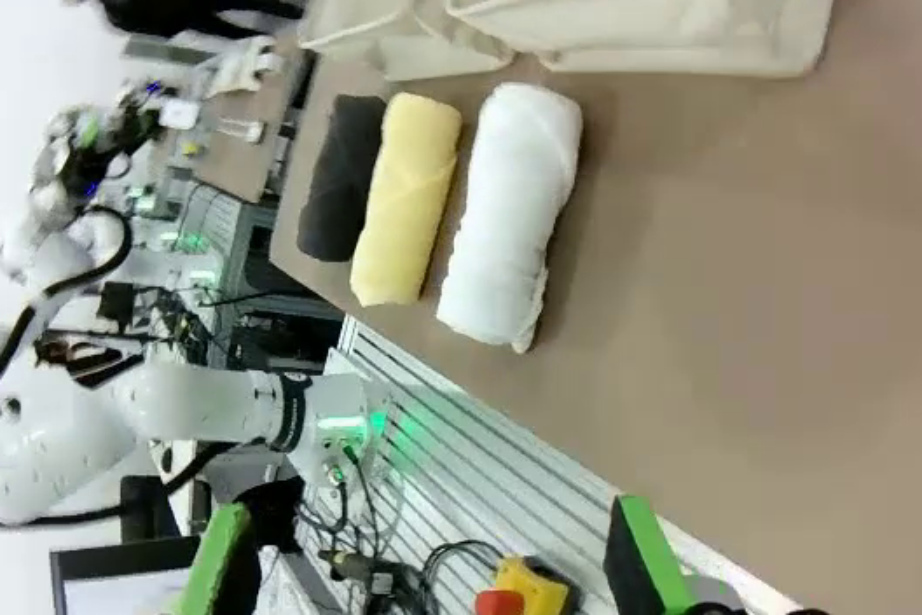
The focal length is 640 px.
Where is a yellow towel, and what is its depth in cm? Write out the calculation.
Pixel: (414, 166)
Opposite edges: (384, 303), (428, 100)
Size in the image = √((428 − 384)² + (303 − 100)²) = 208 px
True size ≈ 21.3 cm
Distance from the camera = focal length × true size ÷ size in the image = 640 × 21.3 ÷ 208 = 65.5 cm
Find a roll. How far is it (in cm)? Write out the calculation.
Pixel: (528, 142)
Opposite edges: (484, 341), (540, 88)
Size in the image = √((540 − 484)² + (341 − 88)²) = 259 px
True size ≈ 20.6 cm
Distance from the camera = focal length × true size ÷ size in the image = 640 × 20.6 ÷ 259 = 50.9 cm
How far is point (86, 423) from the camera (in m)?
0.77
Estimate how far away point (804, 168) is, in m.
0.34
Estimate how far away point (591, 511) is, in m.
0.64
